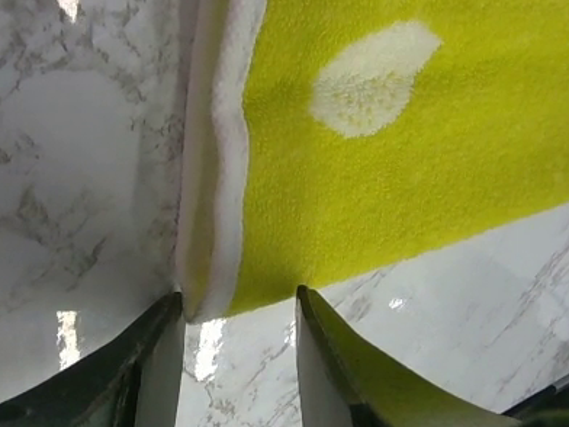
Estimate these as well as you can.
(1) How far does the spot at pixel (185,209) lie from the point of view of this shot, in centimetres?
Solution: 13.2 cm
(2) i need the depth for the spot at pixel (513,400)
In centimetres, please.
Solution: 40.8 cm
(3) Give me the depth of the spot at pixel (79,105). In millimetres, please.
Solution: 105 mm
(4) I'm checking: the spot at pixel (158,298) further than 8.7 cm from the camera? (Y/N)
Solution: Y
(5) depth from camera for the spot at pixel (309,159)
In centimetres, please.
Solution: 13.9 cm
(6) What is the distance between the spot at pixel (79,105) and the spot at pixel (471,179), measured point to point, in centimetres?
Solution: 12.9 cm
